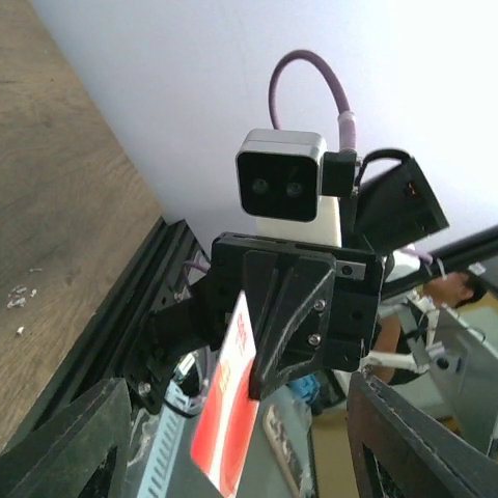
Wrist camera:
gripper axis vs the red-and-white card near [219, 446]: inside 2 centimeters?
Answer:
No
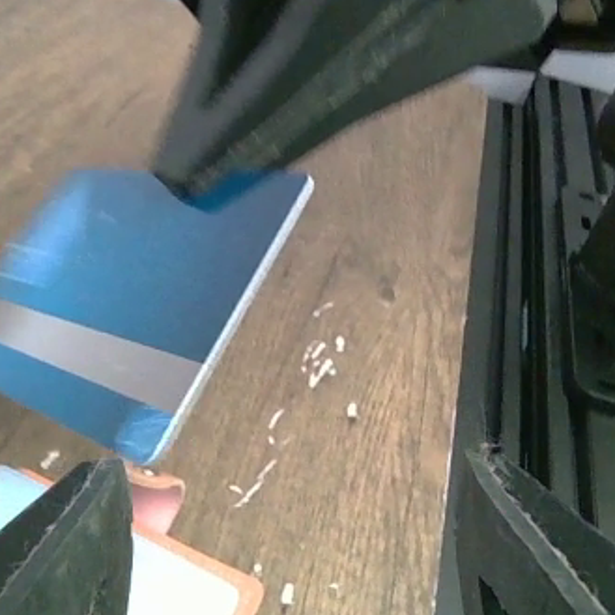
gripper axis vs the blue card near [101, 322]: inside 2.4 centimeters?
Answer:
No
